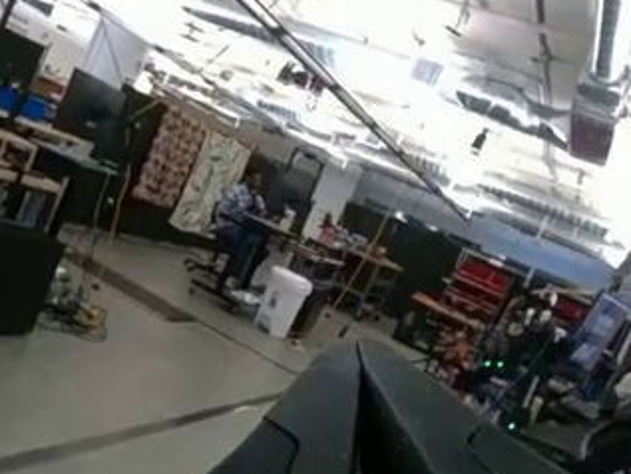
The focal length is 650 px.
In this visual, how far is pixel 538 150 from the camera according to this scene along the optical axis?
5.425 m

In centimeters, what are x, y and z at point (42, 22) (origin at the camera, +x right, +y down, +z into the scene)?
(-226.7, -177.5, 534.6)

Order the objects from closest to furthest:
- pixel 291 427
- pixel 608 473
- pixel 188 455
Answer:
pixel 291 427 → pixel 608 473 → pixel 188 455

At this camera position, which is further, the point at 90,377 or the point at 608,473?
the point at 90,377

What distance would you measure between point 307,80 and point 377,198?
125.4 cm

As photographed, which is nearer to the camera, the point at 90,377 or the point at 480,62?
the point at 90,377

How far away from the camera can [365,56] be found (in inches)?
229.27

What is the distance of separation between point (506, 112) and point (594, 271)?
1.490m

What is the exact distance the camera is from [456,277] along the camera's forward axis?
225.66 inches

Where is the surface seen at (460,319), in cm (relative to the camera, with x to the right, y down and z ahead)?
(126.7, 72.6, 565.3)

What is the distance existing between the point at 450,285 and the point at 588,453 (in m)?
5.318

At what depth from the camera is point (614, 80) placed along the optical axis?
4.160 metres

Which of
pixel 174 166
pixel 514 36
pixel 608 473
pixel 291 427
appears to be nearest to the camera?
pixel 291 427

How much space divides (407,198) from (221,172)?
174.9 cm

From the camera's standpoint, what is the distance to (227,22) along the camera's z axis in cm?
582.4

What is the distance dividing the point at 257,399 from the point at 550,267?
9.023ft

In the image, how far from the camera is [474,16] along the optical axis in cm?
471.1

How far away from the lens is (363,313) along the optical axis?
6.061 meters

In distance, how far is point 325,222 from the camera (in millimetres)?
6129

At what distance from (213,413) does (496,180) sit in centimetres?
321.3

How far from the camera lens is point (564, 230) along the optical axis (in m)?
5.401

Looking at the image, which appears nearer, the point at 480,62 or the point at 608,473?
the point at 608,473

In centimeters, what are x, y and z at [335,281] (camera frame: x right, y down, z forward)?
(18.3, 42.7, 611.3)
